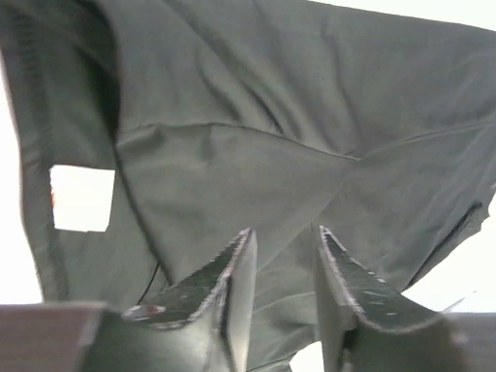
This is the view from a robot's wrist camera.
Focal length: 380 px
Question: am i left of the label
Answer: no

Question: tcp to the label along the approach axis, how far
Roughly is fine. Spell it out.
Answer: three centimetres

